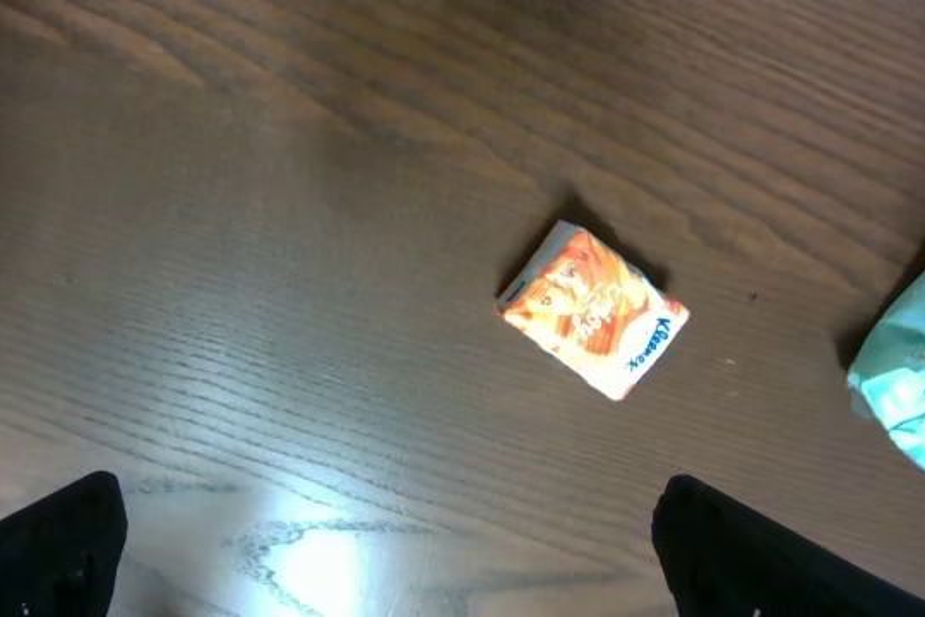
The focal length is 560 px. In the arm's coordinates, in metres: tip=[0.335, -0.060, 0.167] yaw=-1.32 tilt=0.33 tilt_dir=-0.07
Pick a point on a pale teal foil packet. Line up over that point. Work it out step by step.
Pale teal foil packet: at (889, 371)
Where the gripper would land: (345, 327)
Gap right in the picture ≈ 0.269 m
Gap up in the picture ≈ -0.019 m
Picture right, in the arm's axes = (cos(yaw), sin(yaw)) = (cos(-1.32), sin(-1.32)) = (0.248, -0.969)
Picture up, in the arm's axes = (-sin(yaw), cos(yaw)) = (0.969, 0.248)
Move = gap right × picture right + gap up × picture up = 0.269 × (0.248, -0.969) + (-0.019) × (0.969, 0.248) = (0.048, -0.265) m
Target = tip + move = (0.335, -0.060) + (0.048, -0.265) = (0.383, -0.325) m
Length of the move = √(0.048² + (-0.265)²) = 0.269 m
Already lined up (within 0.02 m)? 0.269 ≥ 0.02, so no
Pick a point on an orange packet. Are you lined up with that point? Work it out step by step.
Orange packet: at (581, 302)
Where the gripper would land: (345, 327)
Gap right in the picture ≈ 0.102 m
Gap up in the picture ≈ 0.017 m
Picture right, in the arm's axes = (cos(yaw), sin(yaw)) = (cos(-1.32), sin(-1.32)) = (0.248, -0.969)
Picture up, in the arm's axes = (-sin(yaw), cos(yaw)) = (0.969, 0.248)
Move = gap right × picture right + gap up × picture up = 0.102 × (0.248, -0.969) + 0.017 × (0.969, 0.248) = (0.042, -0.095) m
Target = tip + move = (0.335, -0.060) + (0.042, -0.095) = (0.377, -0.155) m
Length of the move = √(0.042² + (-0.095)²) = 0.104 m
Lined up (within 0.02 m)? 0.104 ≥ 0.02, so no
